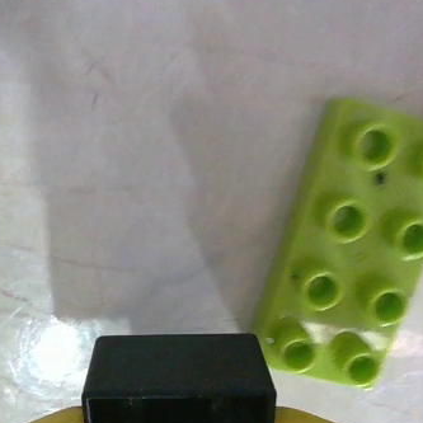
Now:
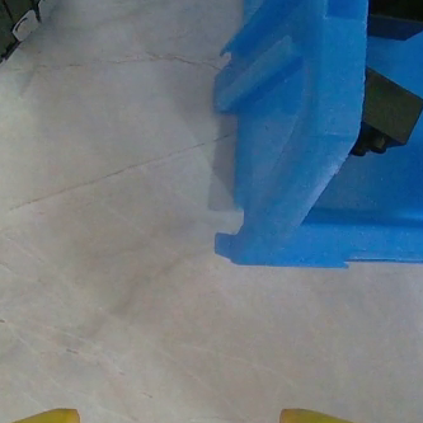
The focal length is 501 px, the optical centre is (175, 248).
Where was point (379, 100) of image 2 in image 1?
out of view
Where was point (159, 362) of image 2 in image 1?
out of view
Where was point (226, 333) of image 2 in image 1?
out of view
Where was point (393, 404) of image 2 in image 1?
out of view
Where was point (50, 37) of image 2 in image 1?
out of view
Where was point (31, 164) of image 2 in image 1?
out of view
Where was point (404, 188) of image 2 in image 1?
out of view
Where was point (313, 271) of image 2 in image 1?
out of view
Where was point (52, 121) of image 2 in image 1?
out of view
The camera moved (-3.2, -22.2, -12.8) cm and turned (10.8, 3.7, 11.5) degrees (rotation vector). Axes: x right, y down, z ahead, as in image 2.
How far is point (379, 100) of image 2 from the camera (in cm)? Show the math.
Same point in image 1: out of view, so can't triangulate
Depth by eye ≈ 19.2 cm
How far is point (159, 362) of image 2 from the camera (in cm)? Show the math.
Same point in image 1: out of view, so can't triangulate
Depth by eye ≈ 22.3 cm
